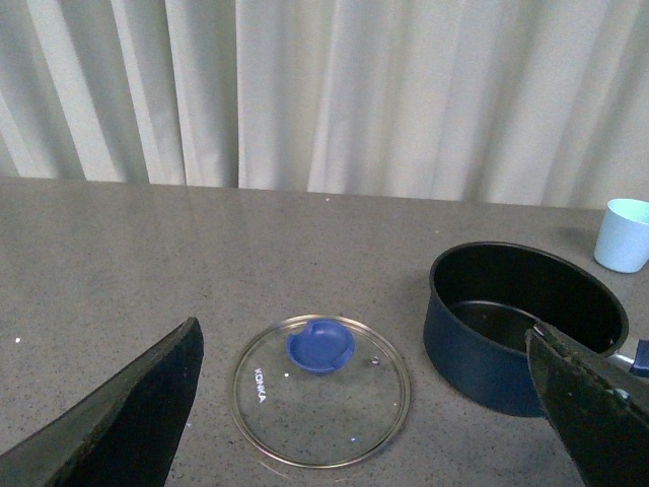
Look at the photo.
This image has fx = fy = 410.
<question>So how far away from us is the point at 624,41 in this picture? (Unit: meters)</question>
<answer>Roughly 0.585m.</answer>
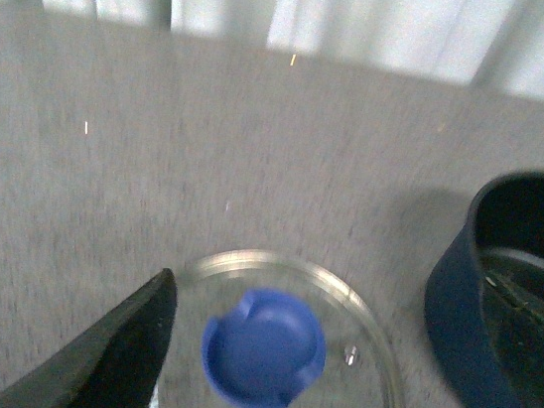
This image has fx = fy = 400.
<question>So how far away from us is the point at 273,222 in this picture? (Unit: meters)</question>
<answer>Roughly 0.312m.</answer>
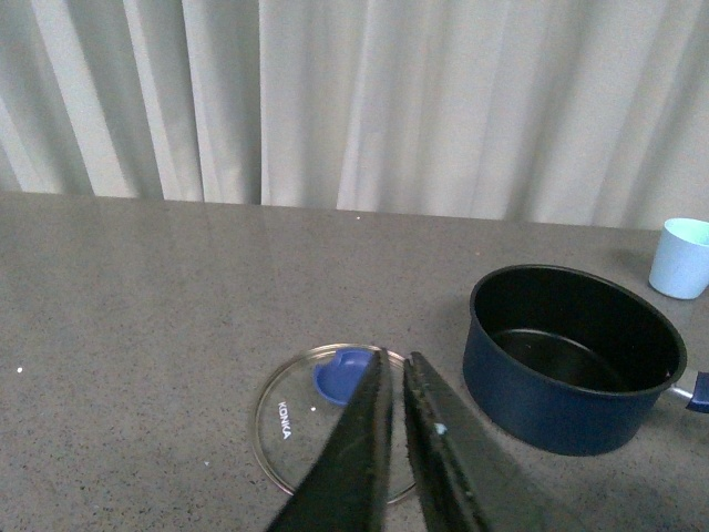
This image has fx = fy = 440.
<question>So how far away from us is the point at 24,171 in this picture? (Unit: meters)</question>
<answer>Roughly 0.752m.</answer>
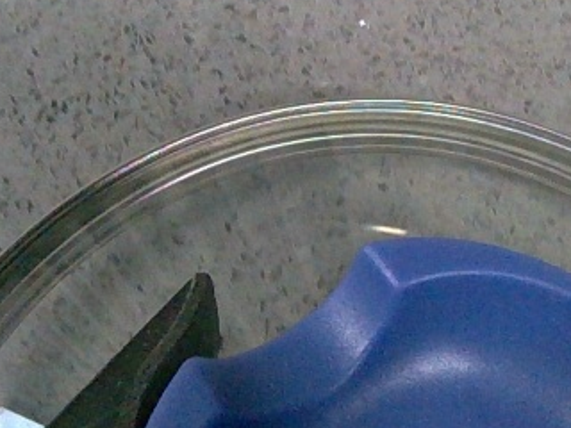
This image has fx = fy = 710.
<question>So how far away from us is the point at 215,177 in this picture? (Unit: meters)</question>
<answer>Roughly 0.146m.</answer>
